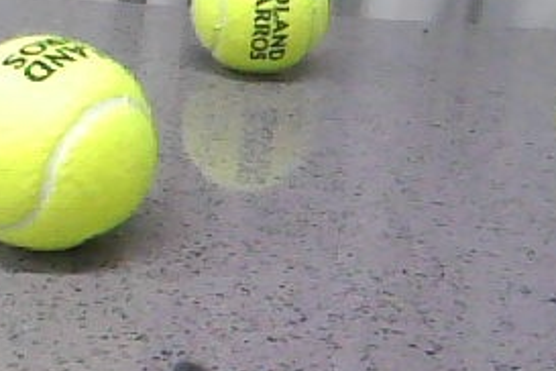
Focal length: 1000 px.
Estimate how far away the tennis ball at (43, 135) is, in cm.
30.4
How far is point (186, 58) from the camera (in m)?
0.54
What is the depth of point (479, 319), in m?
0.30
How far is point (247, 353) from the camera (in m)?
0.28
